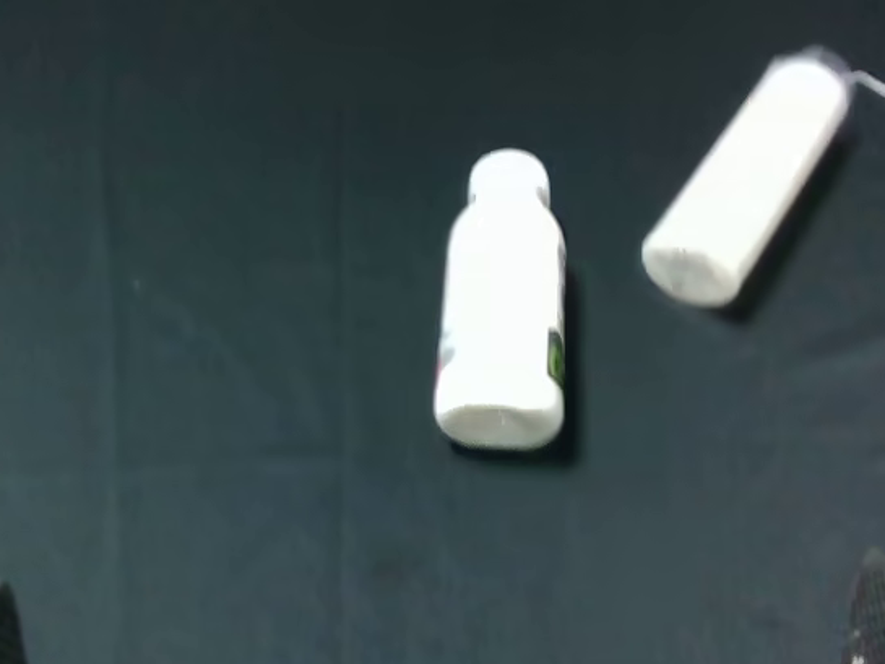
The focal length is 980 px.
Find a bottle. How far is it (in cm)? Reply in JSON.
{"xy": [500, 356], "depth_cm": 43.2}
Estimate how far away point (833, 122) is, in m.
0.530
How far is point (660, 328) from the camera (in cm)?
49.9
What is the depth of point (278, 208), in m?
0.545
